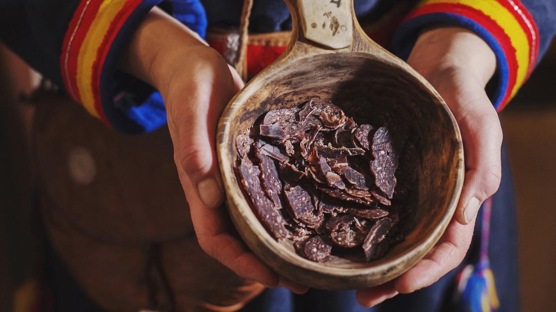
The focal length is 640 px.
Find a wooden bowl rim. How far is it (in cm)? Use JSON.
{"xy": [280, 248], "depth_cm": 32.3}
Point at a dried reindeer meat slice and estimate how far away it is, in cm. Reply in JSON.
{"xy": [262, 201], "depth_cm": 35.1}
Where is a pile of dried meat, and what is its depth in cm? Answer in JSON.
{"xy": [322, 181], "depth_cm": 37.4}
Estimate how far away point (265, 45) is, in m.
0.442
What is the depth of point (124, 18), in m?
0.393
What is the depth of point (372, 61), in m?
0.373
